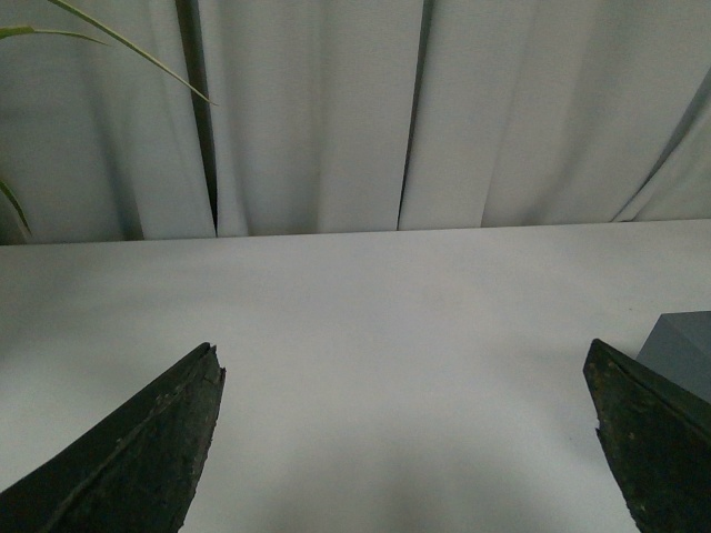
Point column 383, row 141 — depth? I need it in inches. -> I'd estimate 18.1 inches.
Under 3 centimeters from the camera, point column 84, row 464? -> nope
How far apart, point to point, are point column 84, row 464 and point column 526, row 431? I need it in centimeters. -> Just about 30.4 centimeters.
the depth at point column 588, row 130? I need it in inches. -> About 19.4 inches from the camera.
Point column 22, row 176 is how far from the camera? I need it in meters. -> 0.441 meters, roughly.
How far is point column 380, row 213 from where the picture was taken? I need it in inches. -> I'd estimate 20.4 inches.
